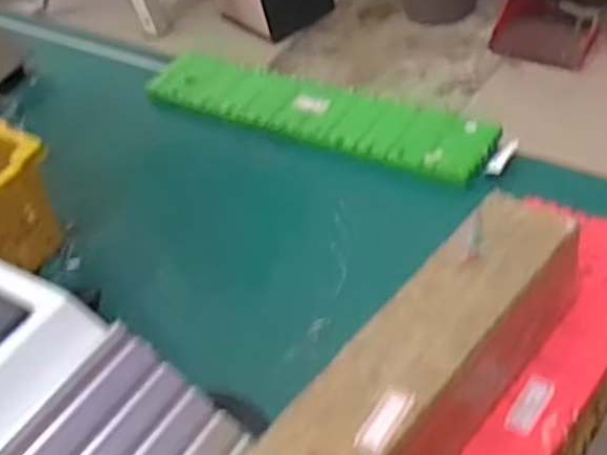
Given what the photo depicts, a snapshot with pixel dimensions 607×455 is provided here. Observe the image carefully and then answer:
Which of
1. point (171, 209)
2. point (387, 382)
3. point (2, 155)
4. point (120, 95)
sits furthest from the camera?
point (120, 95)

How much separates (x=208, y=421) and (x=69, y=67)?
0.543 metres

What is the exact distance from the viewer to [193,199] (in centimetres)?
69.2

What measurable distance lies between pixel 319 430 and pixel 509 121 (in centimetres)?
158.8

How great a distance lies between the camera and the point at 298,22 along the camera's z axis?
2245mm

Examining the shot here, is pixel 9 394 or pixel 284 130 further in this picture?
pixel 284 130

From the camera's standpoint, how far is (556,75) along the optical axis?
6.031 ft

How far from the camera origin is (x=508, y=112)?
1.838 metres

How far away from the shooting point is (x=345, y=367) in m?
0.393

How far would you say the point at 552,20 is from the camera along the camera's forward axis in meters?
1.955

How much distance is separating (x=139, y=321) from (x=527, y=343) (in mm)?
292

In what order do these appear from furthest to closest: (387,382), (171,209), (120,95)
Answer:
(120,95) > (171,209) > (387,382)

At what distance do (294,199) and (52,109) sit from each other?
301mm

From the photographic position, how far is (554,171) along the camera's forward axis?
0.616m

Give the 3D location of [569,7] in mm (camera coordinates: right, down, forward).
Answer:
(676, -550, 1922)

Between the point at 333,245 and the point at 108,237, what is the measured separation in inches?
7.61

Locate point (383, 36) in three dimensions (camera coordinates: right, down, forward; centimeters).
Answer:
(23.8, -52.7, 221.5)

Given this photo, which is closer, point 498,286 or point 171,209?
point 498,286

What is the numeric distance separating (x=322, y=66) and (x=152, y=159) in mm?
1456

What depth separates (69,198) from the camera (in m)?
0.726

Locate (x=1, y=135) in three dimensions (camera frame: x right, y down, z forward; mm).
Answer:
(-213, -64, 623)

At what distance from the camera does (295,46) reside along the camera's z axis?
86.42 inches

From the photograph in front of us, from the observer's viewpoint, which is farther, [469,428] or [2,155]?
[2,155]
